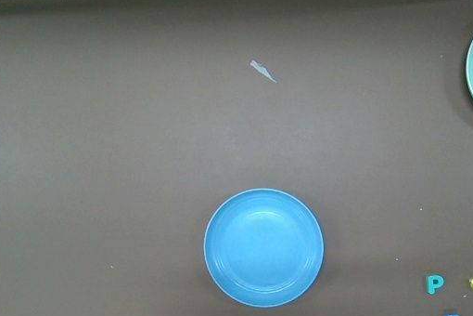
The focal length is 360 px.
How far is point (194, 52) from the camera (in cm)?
61.0
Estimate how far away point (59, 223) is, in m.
0.64
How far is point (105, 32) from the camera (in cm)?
61.7
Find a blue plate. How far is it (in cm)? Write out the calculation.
Position in the image: (264, 240)
Edge pixels: (204, 248), (323, 248)
Apparent span = 323 - 204 = 119 px
Actual span ≈ 19.6 cm
Distance = focal length * actual span / apparent span = 360 * 19.6 / 119 = 59.3 cm
